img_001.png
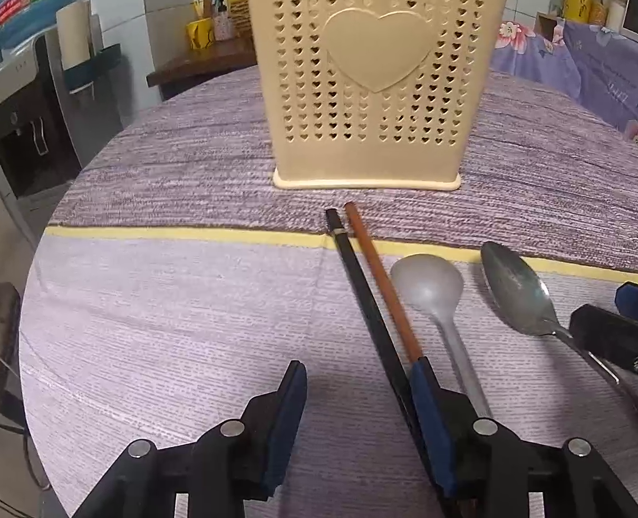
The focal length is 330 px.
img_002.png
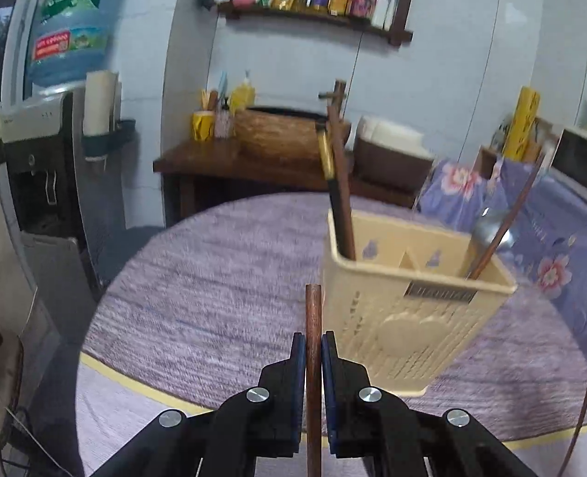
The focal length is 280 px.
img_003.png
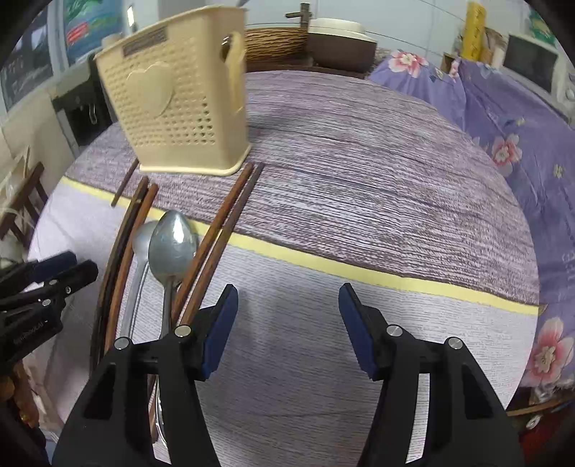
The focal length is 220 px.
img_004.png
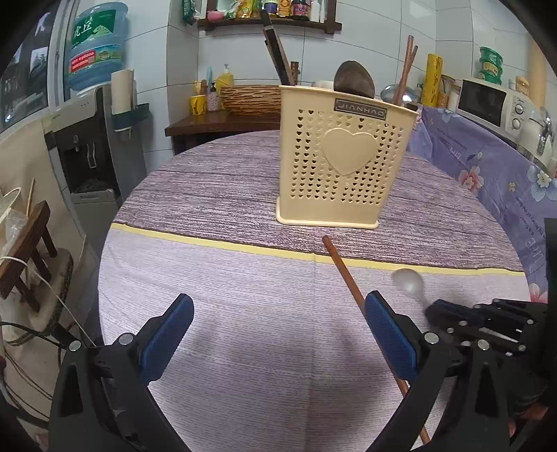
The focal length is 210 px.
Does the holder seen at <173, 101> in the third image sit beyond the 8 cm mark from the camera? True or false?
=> true
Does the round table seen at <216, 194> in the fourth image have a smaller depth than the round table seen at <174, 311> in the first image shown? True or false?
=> false
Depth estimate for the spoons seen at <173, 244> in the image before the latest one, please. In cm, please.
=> 14.0 cm
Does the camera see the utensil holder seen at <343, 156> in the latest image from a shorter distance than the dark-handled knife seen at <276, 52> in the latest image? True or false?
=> false
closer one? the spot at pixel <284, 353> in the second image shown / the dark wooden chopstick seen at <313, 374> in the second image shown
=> the dark wooden chopstick seen at <313, 374> in the second image shown
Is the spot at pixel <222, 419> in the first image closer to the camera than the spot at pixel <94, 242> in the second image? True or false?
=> true
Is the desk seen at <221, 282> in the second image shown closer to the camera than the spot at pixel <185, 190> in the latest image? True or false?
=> false
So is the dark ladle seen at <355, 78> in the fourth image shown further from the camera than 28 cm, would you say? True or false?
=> false
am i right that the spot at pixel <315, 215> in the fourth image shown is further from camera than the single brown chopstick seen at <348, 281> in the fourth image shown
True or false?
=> true
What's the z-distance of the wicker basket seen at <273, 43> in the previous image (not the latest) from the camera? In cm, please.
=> 55.7 cm
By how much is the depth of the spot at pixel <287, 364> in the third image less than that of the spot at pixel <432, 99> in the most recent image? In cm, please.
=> 67.8 cm
